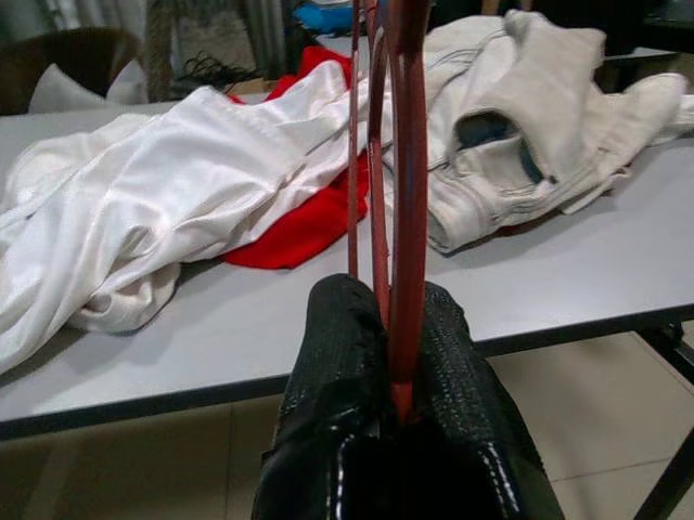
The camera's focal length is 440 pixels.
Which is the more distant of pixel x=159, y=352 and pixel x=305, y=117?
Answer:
pixel x=305, y=117
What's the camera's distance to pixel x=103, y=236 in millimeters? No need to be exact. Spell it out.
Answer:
two hundred seventy-seven millimetres
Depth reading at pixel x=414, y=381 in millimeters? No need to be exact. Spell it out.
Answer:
sixty-five millimetres
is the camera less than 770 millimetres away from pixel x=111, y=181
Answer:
yes
